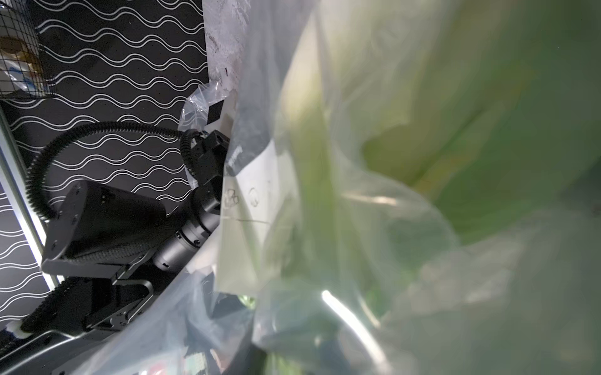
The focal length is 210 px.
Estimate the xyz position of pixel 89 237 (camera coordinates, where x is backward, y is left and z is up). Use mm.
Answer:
(-161, 156, -38)

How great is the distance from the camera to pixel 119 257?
18.1 cm

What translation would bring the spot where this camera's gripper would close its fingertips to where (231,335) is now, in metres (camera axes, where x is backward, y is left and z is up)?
(-0.030, 0.037, -0.033)

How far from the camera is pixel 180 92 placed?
21.53 inches

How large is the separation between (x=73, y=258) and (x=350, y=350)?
205 millimetres

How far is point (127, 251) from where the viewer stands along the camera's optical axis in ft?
0.601

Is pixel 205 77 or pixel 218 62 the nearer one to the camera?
pixel 218 62

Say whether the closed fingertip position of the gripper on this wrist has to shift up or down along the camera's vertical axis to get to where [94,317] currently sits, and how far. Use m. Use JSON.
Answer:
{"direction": "down", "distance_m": 0.070}

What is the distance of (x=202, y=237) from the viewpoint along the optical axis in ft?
0.666

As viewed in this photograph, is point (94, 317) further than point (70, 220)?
Yes

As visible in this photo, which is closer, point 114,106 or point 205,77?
point 114,106

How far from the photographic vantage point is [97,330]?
0.668 feet

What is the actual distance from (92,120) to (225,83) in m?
0.332

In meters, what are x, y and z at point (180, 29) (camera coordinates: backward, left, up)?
(-0.506, 0.270, 0.348)

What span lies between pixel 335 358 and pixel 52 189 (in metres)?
0.683

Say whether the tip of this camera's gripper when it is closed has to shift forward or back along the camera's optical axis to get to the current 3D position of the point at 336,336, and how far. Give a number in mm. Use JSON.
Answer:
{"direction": "back", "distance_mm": 28}

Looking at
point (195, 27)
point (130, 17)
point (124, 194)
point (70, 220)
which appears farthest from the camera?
point (195, 27)

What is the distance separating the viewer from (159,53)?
0.500 metres

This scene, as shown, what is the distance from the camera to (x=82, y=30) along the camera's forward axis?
1.388 ft

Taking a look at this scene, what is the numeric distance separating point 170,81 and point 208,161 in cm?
47.7

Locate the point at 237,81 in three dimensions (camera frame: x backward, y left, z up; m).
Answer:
(-0.349, 0.091, 0.160)

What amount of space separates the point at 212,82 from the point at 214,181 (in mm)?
393

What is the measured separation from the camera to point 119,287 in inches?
8.30

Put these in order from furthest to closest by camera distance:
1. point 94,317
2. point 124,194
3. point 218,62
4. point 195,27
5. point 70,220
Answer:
point 195,27 > point 218,62 > point 94,317 > point 124,194 > point 70,220

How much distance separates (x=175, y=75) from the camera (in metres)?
0.529

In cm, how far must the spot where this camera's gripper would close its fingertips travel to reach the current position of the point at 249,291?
3.9

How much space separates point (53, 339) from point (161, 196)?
43.9cm
